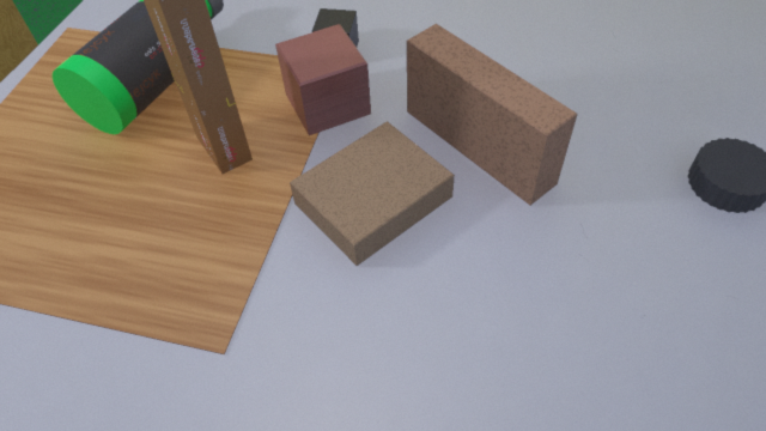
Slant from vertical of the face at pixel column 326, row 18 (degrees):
90 degrees
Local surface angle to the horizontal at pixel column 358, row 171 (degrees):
0 degrees
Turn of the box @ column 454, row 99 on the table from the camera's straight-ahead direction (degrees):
38 degrees
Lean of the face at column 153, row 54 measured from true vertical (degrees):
30 degrees
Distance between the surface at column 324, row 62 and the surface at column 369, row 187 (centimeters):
9.7 centimeters
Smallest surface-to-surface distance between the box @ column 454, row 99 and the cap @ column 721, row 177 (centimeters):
8.6 centimeters
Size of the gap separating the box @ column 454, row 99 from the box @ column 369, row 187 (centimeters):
3.1 centimeters
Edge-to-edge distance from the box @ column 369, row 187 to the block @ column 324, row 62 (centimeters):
3.1 centimeters
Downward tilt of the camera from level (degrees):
53 degrees
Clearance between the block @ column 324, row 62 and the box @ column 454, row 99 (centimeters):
2.6 centimeters
